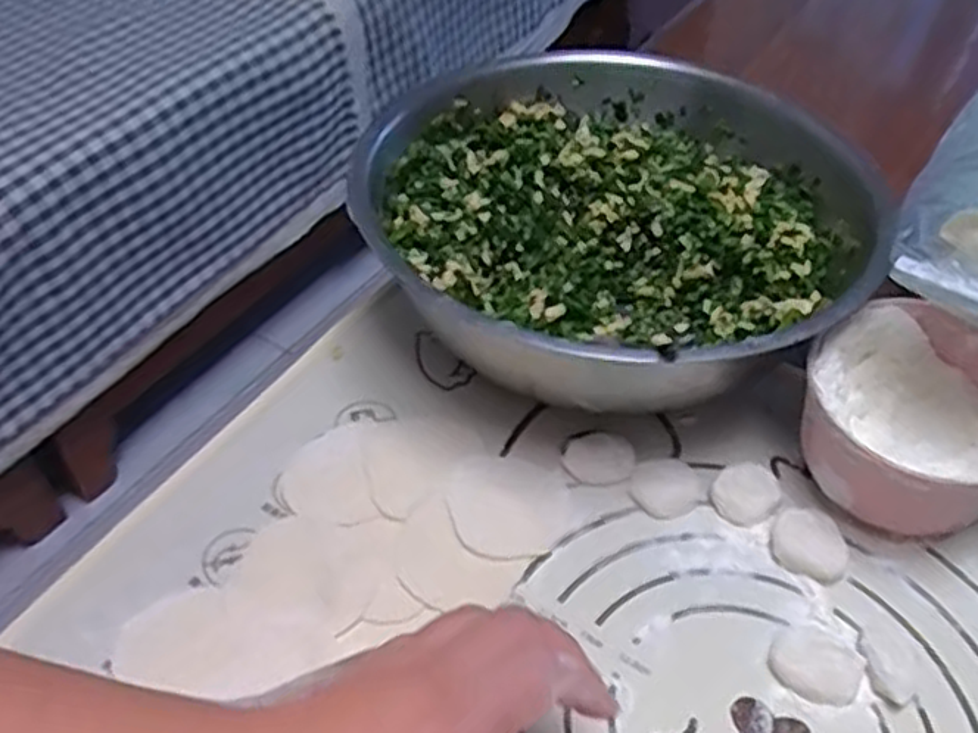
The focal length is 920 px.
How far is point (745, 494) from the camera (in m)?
0.486
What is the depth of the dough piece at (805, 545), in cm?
46.7
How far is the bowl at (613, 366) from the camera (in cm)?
56.9
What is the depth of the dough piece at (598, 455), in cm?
51.1
